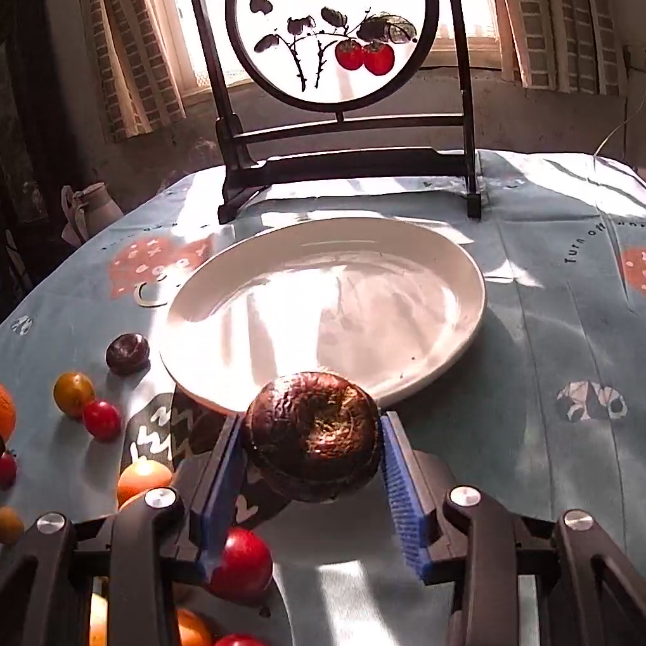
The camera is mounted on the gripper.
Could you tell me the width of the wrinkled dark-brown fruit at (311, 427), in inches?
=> 1.6
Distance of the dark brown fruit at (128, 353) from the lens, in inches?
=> 12.3
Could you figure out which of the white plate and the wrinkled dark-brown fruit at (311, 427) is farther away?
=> white plate
